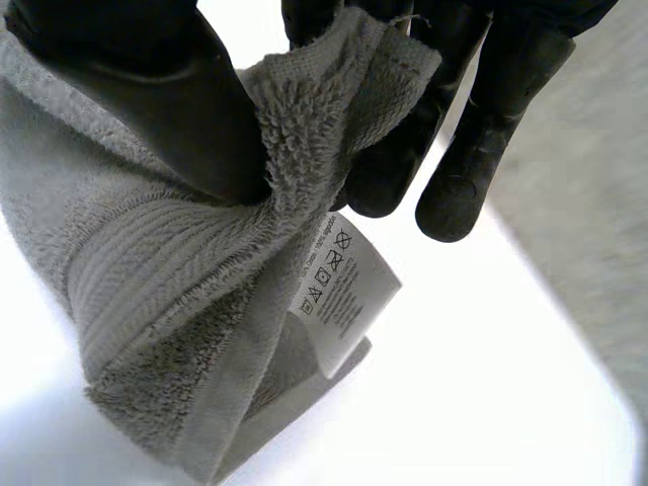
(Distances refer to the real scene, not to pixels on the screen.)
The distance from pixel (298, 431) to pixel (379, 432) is 6.8 cm.
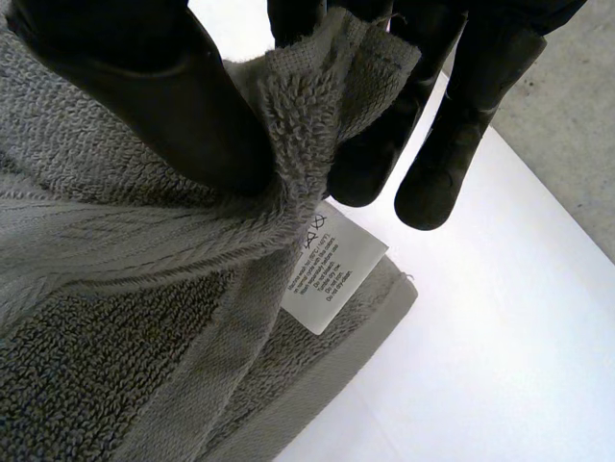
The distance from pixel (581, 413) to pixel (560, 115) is 43.1 cm.
